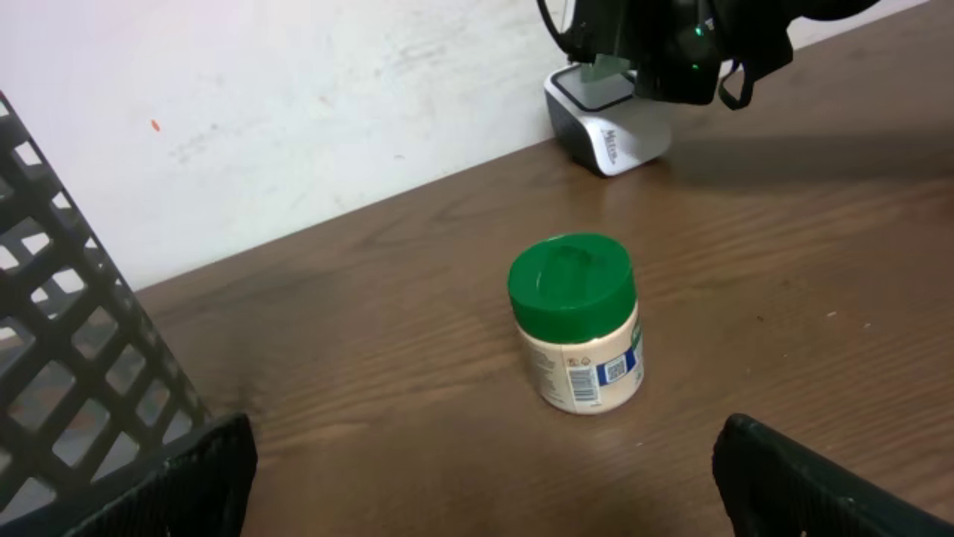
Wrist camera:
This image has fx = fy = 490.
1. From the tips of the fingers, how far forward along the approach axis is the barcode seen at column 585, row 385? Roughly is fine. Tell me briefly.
About 14 centimetres.
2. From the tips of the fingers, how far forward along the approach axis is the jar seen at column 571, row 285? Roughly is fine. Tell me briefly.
About 15 centimetres.
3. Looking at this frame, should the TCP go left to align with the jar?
No
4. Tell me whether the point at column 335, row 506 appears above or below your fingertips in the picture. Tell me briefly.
The point at column 335, row 506 appears below the fingertips in the picture.
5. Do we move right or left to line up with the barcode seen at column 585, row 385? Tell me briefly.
Right, as far as I can tell.
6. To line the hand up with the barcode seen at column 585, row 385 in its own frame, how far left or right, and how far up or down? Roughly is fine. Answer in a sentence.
It's 6 centimetres right and 10 centimetres down in the gripper's frame.
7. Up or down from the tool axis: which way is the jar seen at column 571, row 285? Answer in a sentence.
To aim directly at the jar seen at column 571, row 285, the end effector must shift, in its own frame, down.
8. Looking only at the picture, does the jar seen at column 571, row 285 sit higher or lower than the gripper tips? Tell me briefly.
The jar seen at column 571, row 285 is higher in the picture.
